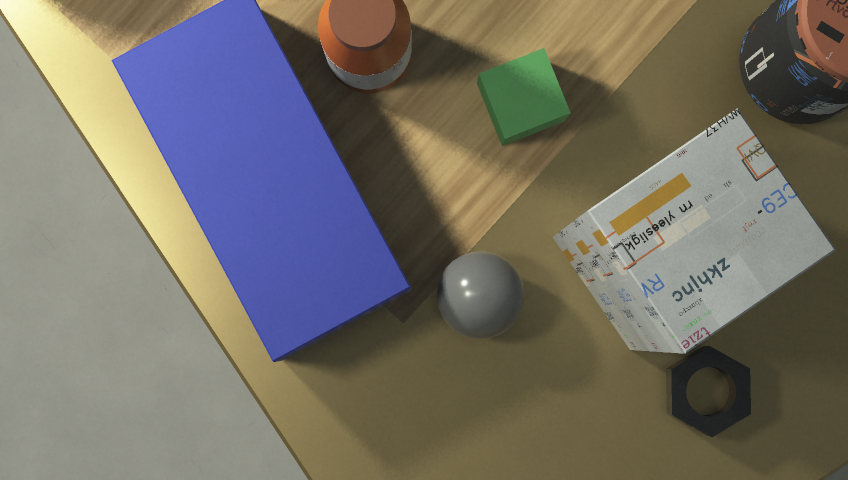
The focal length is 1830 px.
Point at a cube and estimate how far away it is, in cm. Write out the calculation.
Position in the image: (523, 96)
Opposite edges: (509, 61), (536, 131)
Apparent size = √((536 - 509)² + (131 - 61)²) = 75 px
Actual size ≈ 3.6 cm
Distance from the camera = focal length × actual size / apparent size = 1830 × 3.6 / 75 = 87.8 cm
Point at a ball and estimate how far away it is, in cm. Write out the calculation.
Position in the image: (480, 295)
Opposite edges: (480, 251), (480, 338)
Apparent size = 338 - 251 = 87 px
Actual size ≈ 4.2 cm
Distance from the camera = focal length × actual size / apparent size = 1830 × 4.2 / 87 = 88.3 cm
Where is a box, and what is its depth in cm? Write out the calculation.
Position in the image: (261, 176)
Opposite edges: (180, 23), (343, 327)
Apparent size = √((343 - 180)² + (327 - 23)²) = 345 px
Actual size ≈ 16.3 cm
Distance from the camera = focal length × actual size / apparent size = 1830 × 16.3 / 345 = 86.5 cm
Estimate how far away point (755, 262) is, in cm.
72.0
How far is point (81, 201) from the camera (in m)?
1.642
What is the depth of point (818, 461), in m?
0.908
